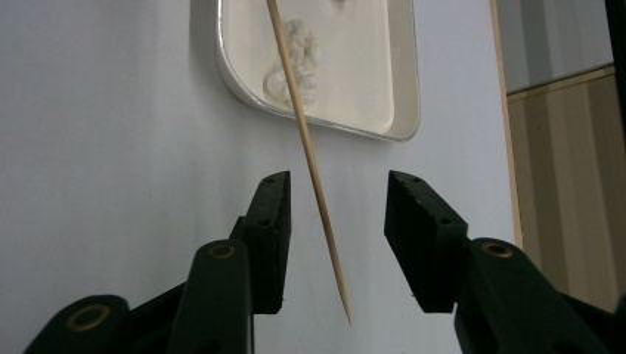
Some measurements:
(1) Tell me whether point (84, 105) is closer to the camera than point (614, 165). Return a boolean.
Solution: True
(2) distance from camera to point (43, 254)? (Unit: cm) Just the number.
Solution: 9.8
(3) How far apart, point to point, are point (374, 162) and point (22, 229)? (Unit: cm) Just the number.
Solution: 17.6
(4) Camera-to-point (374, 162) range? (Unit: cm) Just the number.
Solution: 21.4
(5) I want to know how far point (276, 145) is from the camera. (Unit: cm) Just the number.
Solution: 16.2
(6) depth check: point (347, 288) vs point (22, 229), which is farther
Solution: point (347, 288)
